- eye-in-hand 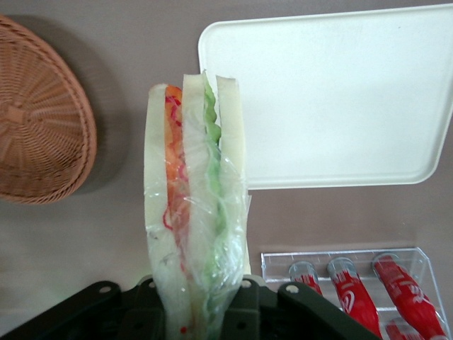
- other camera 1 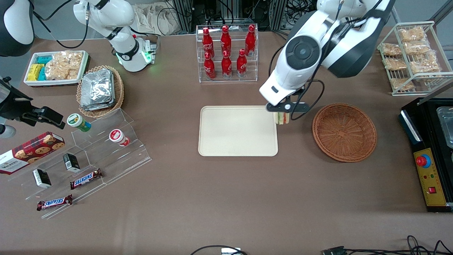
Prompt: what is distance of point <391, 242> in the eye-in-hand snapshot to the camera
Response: 53.6 cm

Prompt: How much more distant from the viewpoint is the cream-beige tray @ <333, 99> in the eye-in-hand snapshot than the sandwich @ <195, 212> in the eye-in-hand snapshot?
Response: 32.0 cm

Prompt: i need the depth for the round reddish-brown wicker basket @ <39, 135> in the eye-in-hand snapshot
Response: 46.8 cm

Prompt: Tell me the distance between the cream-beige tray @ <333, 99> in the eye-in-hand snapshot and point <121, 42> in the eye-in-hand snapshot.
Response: 33.2 cm

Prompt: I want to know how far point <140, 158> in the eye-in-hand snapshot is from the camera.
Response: 48.6 cm

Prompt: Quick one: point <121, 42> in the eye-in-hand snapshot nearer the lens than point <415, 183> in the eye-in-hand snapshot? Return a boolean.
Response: True

